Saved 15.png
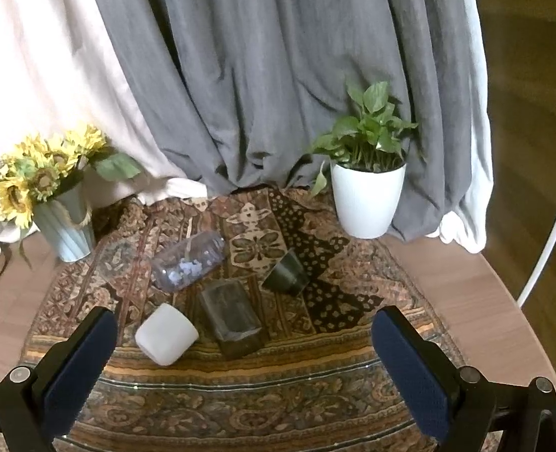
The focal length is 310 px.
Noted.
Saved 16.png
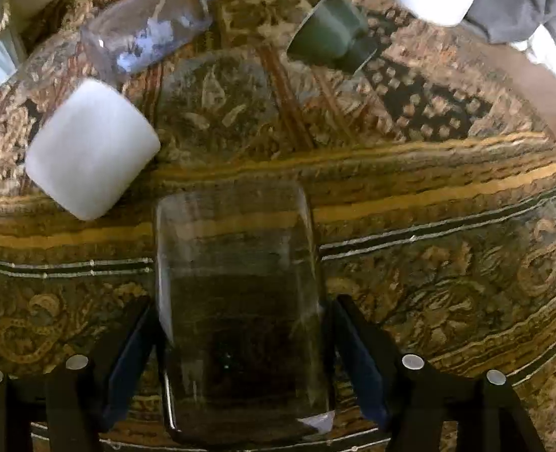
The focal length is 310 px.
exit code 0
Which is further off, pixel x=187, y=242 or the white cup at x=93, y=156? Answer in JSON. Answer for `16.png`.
{"answer": "white cup at x=93, y=156"}

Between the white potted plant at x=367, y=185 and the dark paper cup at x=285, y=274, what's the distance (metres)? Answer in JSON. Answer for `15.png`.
{"answer_m": 0.199}

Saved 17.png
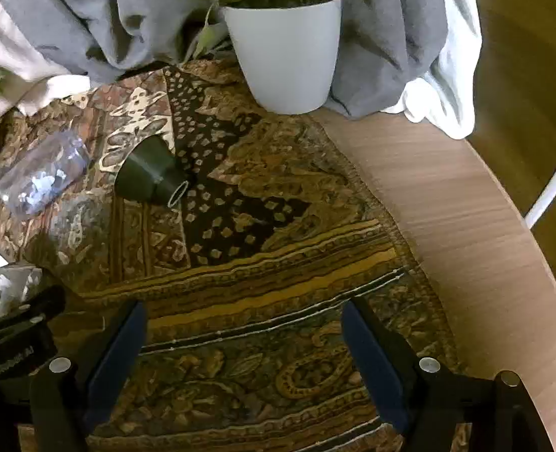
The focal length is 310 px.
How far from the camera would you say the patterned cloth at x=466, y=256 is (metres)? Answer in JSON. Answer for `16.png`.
{"answer_m": 0.159}

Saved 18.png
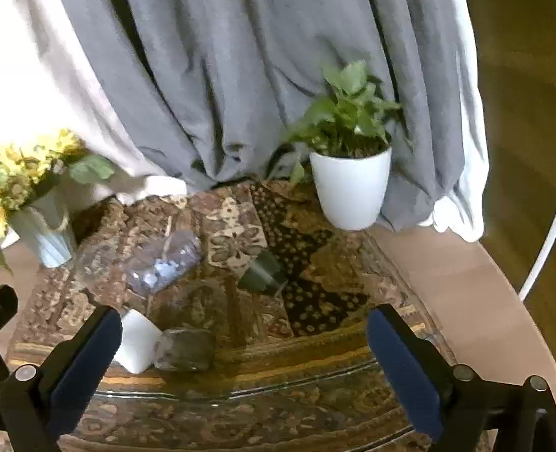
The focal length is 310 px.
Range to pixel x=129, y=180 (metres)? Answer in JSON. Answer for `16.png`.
{"answer_m": 0.163}

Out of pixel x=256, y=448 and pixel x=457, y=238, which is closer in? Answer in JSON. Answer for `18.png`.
{"answer": "pixel x=256, y=448"}

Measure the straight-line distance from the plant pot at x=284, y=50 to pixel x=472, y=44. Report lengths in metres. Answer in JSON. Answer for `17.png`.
{"answer_m": 0.236}

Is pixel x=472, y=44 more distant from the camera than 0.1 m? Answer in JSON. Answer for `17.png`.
{"answer": true}

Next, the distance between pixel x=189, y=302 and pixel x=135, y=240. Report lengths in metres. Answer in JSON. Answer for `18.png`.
{"answer_m": 0.230}

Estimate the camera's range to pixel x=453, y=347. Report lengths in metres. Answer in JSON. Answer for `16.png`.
{"answer_m": 0.137}

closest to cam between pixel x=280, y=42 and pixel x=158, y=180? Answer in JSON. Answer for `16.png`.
{"answer": "pixel x=158, y=180"}

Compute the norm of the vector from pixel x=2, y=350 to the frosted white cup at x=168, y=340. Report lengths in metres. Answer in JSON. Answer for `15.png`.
{"answer_m": 0.353}

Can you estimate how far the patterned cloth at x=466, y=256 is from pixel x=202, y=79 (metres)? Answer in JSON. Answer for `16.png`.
{"answer_m": 0.233}

